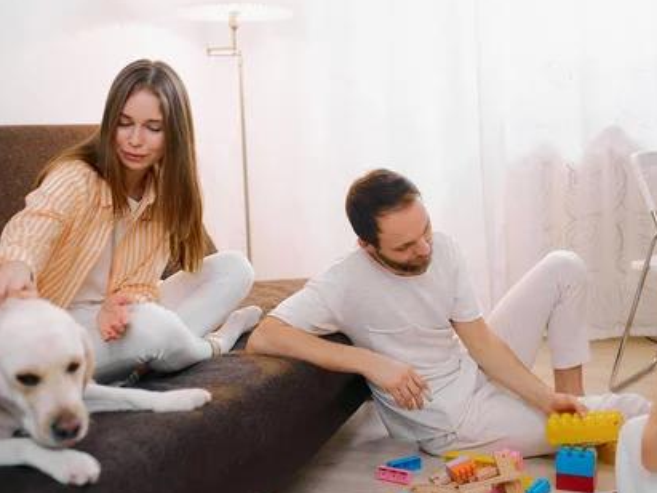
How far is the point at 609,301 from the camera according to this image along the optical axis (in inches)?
139

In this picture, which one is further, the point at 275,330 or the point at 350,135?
the point at 350,135

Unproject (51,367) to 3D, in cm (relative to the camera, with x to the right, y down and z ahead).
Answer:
(-43, 19, 141)

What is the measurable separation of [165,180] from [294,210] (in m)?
1.81

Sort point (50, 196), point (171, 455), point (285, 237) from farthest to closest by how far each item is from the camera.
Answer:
point (285, 237) > point (50, 196) > point (171, 455)

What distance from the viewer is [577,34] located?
3394mm

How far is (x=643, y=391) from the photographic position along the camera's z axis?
9.53 feet

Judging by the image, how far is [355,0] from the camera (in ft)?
11.8

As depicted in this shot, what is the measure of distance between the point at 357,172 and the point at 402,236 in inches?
64.2

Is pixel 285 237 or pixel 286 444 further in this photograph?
pixel 285 237

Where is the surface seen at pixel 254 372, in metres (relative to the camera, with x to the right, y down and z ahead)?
(-0.16, 0.27, 1.97)

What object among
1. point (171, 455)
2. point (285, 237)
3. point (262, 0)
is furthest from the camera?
point (285, 237)

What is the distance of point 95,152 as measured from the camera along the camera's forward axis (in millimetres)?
2034

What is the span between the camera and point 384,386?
215 cm

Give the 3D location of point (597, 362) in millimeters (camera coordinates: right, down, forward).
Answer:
(991, 428, 3309)

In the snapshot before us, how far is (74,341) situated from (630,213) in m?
2.58

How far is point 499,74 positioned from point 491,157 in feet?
1.05

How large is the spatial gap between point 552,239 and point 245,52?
1.49 meters

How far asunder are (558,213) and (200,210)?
5.99ft

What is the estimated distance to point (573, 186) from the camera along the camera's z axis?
349 cm

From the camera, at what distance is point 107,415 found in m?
1.63

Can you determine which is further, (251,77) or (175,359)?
(251,77)

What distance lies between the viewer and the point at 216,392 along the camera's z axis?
1805 millimetres
